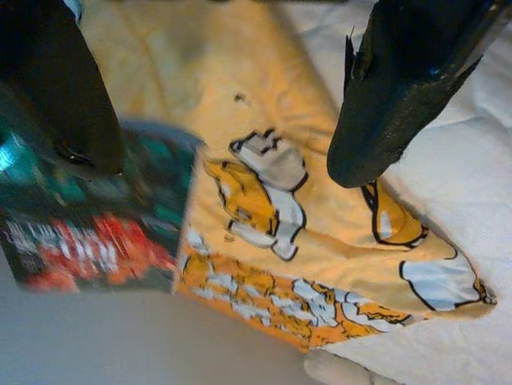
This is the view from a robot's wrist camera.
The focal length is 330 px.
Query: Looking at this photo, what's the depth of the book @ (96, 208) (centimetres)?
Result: 24.6
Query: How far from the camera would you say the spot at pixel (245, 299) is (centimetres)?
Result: 105.8
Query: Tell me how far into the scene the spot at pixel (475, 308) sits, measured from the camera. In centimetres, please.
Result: 47.2
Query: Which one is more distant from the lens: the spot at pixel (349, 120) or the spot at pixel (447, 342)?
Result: spot at pixel (447, 342)
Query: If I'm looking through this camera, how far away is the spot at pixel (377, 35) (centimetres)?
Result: 7.0
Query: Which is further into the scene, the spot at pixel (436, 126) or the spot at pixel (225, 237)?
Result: spot at pixel (225, 237)
